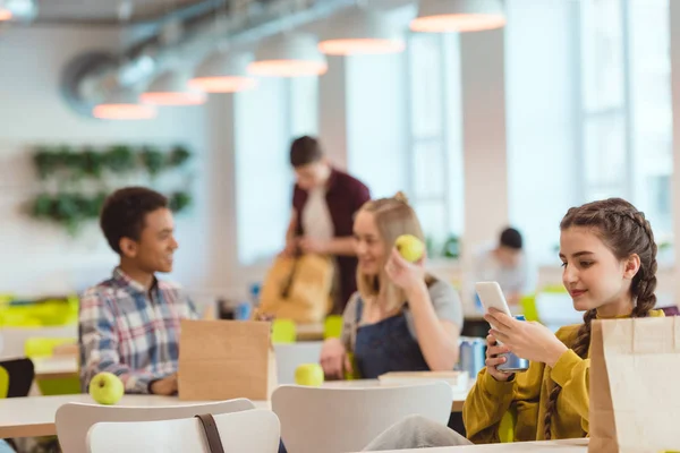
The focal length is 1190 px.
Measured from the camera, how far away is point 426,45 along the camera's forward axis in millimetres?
11734

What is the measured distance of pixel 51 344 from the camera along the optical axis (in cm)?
557

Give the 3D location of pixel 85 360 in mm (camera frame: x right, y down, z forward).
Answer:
(-858, 453, 4027)

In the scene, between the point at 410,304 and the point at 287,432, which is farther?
the point at 410,304

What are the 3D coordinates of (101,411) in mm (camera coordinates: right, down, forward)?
(-575, 447, 2881)

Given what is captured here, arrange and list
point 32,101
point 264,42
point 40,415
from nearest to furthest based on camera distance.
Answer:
1. point 40,415
2. point 264,42
3. point 32,101

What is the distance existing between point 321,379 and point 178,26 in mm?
10318

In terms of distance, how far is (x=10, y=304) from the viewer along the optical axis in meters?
10.8

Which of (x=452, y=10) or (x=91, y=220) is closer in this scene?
(x=452, y=10)

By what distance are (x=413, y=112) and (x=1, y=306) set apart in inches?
191

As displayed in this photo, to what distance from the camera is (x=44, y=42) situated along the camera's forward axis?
562 inches

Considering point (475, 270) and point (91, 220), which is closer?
point (475, 270)

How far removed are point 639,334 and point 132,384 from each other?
2151 millimetres

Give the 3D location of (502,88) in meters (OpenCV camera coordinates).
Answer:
(1.32, -1.12, 9.72)

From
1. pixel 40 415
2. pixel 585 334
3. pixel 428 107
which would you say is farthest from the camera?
pixel 428 107

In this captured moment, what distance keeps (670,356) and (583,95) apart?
7.62m

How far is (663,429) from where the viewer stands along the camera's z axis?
213cm

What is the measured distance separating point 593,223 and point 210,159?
40.8ft

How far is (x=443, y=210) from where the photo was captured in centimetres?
1153

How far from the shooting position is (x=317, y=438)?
10.6 ft

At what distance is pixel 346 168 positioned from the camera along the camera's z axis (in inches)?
471

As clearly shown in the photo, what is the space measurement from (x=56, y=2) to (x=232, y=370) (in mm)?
10766

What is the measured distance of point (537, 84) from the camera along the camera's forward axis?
32.2ft
